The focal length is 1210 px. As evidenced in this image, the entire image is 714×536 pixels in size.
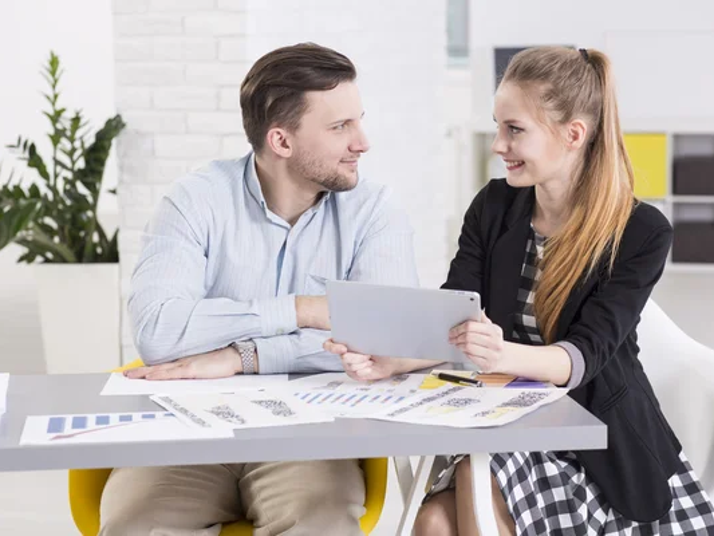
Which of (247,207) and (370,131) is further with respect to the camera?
(370,131)

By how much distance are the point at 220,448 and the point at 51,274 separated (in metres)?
3.23

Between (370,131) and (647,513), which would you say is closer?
(647,513)

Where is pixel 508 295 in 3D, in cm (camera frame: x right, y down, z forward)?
(30, 5, 236)

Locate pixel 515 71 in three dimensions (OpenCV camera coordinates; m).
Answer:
(0.30, -0.37, 2.29)

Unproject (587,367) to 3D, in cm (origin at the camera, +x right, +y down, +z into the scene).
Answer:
(40, 17, 211)

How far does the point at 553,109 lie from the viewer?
88.5 inches

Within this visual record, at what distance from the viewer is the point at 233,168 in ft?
8.28

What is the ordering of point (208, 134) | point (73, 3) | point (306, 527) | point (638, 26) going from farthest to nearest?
point (73, 3)
point (638, 26)
point (208, 134)
point (306, 527)

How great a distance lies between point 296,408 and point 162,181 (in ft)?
8.86

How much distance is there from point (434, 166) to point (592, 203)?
3.18 metres

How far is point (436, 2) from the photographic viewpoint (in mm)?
5447

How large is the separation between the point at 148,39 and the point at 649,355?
2.53 meters

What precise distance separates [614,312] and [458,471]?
0.41 m

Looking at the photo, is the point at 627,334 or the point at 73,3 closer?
the point at 627,334

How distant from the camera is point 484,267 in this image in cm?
247

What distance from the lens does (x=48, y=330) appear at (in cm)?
480

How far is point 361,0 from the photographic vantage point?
487 centimetres

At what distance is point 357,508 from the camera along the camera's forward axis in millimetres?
2135

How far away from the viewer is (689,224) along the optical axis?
27.4 ft

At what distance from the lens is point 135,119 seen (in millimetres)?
4473

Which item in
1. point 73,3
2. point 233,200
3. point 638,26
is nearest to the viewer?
point 233,200

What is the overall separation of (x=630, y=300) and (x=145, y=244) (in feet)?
3.17
